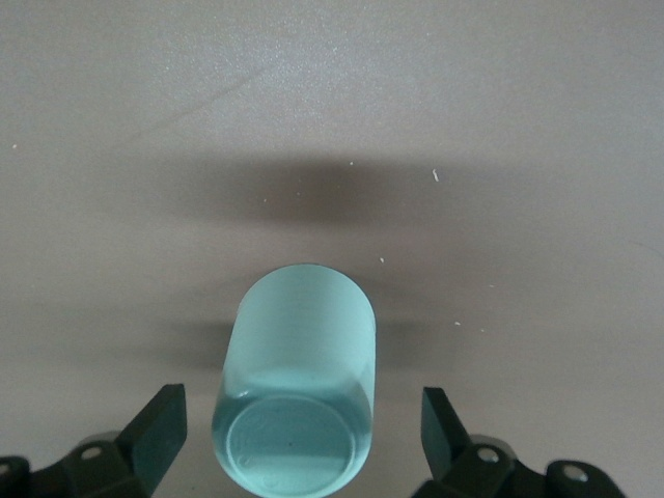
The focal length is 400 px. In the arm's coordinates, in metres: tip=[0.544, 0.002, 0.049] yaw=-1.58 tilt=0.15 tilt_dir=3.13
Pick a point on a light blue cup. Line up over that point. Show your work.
Light blue cup: at (294, 414)
Going straight down, the gripper lands at: (308, 396)
Offset right in the picture ≈ -0.002 m
Offset up in the picture ≈ 0.015 m (measured parallel to the ground, though from here the point appears below the landing spot)
Picture right, in the arm's axes = (cos(yaw), sin(yaw)) = (cos(-1.58), sin(-1.58)) = (-0.009, -1.000)
Picture up, in the arm's axes = (-sin(yaw), cos(yaw)) = (1.000, -0.009)
Move = offset right · picture right + offset up · picture up = -0.002 · (-0.009, -1.000) + 0.015 · (1.000, -0.009) = (0.015, 0.002) m
New position = tip + move = (0.544, 0.002) + (0.015, 0.002) = (0.559, 0.004) m
Distance to move = √(0.015² + 0.002²) = 0.015 m
Lined up before moving (within 0.02 m)? 0.015 < 0.02, so yes
